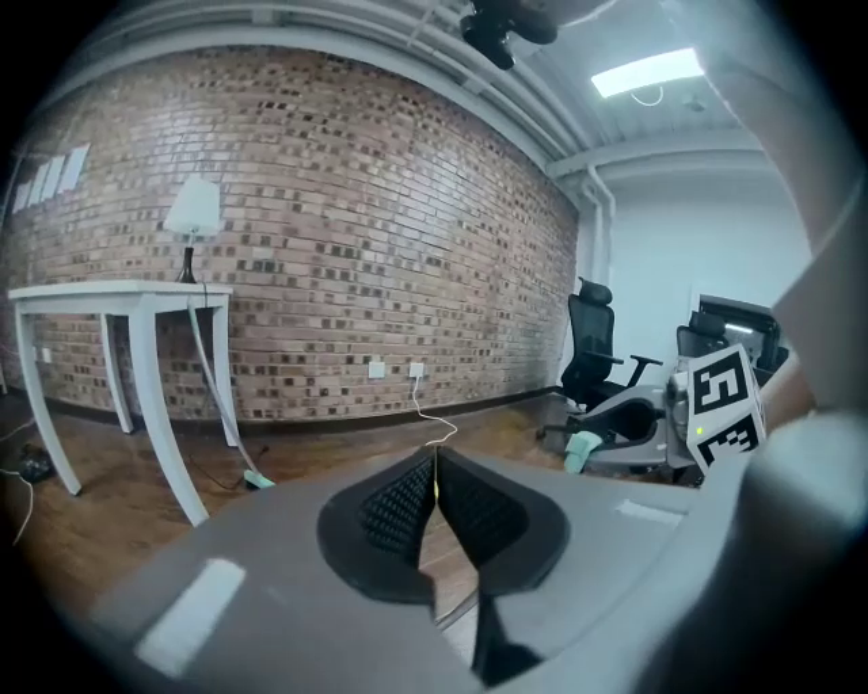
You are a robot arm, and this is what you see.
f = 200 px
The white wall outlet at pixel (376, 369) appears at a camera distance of 45.2 in.
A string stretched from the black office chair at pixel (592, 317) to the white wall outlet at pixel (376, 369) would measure 59.8 in.
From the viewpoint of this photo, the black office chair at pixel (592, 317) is 49.7 in away.
